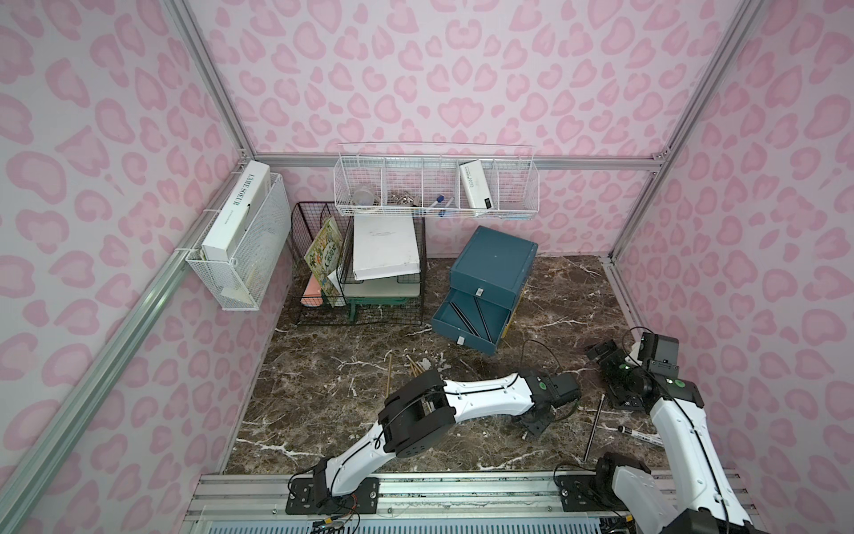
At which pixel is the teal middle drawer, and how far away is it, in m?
(480, 323), 0.947 m
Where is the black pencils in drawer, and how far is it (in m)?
(466, 321), 0.952 m
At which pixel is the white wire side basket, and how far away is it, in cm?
(242, 283), 74.2 cm
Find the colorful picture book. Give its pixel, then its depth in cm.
(324, 256), 101.3 cm
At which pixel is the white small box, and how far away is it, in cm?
(473, 172), 92.9 cm
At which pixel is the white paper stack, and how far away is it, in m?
(385, 245), 0.925 m
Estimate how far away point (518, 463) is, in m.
0.795
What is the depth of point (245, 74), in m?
0.812
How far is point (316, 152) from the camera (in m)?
0.968
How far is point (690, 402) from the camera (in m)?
0.535
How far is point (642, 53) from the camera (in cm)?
78.6
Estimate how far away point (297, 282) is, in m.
1.161
